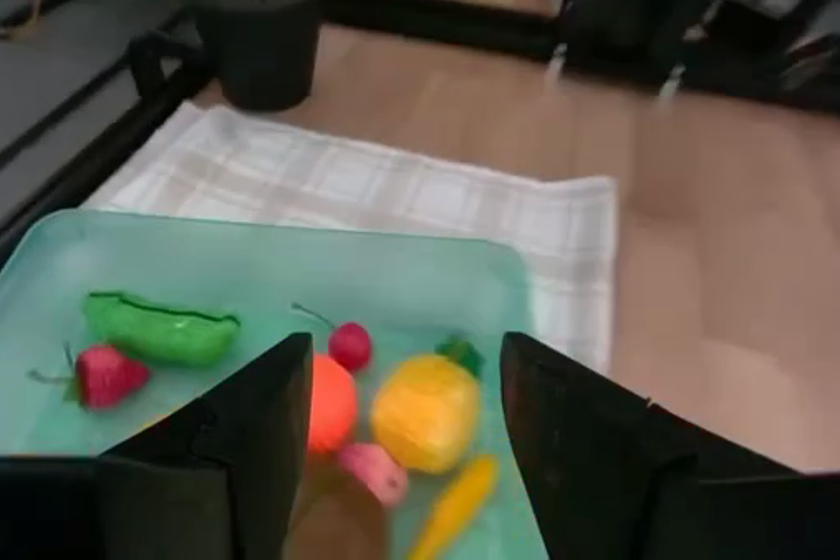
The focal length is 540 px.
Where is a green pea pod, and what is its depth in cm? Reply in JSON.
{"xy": [161, 328], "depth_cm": 28.2}
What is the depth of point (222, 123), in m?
0.447
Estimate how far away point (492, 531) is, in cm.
24.6
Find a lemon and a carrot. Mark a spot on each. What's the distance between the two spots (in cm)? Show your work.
Lemon: at (424, 411), depth ≈ 23.8 cm
Carrot: at (454, 494), depth ≈ 24.3 cm
Offset in the image plane ≈ 4.2 cm
Depth offset = 24.3 − 23.8 = 0.5 cm
Straight-line distance = √(offset in the image plane² + depth offset²) = √(4.2² + 0.5²) = 4.2 cm
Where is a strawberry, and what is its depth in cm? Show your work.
Pixel: (108, 375)
Edge pixels: (76, 399), (106, 345)
Span in pixels = √((106 − 76)² + (399 − 345)²) = 62 px
Real span ≈ 2.9 cm
Distance = focal length × real span / span in pixels = 540 × 2.9 / 62 = 25.3 cm
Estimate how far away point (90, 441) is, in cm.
26.9
